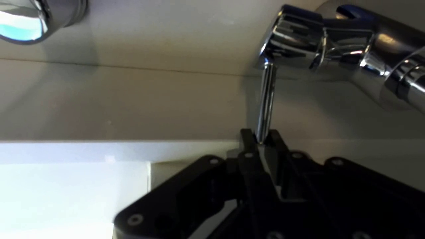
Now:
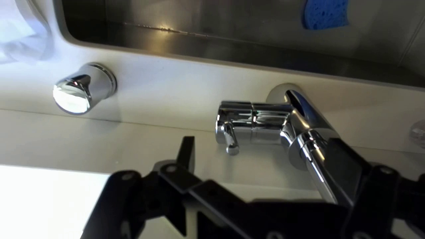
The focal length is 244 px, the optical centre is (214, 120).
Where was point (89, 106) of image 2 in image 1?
[45, 29]
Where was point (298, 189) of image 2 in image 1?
[368, 142]
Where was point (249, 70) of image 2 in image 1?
out of view
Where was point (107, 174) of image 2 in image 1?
[99, 142]
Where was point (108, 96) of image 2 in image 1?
[74, 21]
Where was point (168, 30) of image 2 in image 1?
out of view
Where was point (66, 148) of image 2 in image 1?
[14, 106]
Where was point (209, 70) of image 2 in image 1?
out of view
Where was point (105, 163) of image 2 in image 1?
[88, 127]
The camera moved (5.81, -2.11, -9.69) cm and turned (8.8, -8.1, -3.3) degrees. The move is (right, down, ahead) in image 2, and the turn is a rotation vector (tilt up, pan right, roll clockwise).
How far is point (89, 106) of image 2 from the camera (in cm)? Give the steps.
In image 1: (45, 29)
Lens distortion: small
Corrected for the turn = (45, 29) rotated by (-8.8, 8.1, 3.3) degrees = (101, 68)
Parallax in y = 68 - 106 = -38 px
Pixels from centre = 68 - 120 = -52 px
Depth = (focal length · move down - pixels from centre · move ahead) / parallax = (244 · (-2.11) - (-52) · (-9.69)) / (-38) = (-514.84 - 503.88) / (-38) = -1018.72 / (-38) = 26.8 cm
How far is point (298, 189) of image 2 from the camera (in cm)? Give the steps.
In image 1: (368, 142)
Lens distortion: small
Corrected for the turn = (368, 142) rotated by (-8.8, 8.1, 3.3) degrees = (424, 197)
Parallax in x = 424 - 298 = 126 px
Pixels from centre = 424 - 214 = 210 px
Depth = (focal length · move right - pixels from centre · move ahead) / parallax = (244 · 5.81 - 210 · (-9.69)) / 126 = (1417.64 - (-2034.9)) / 126 = 3452.54 / 126 = 27.4 cm
